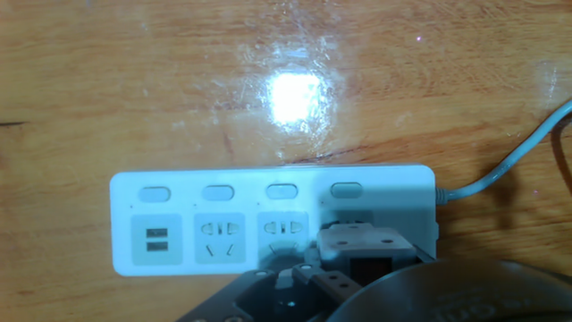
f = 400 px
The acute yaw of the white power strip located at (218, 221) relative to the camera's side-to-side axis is 2 degrees.
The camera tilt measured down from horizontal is 86 degrees.
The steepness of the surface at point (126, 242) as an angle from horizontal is 1 degree.
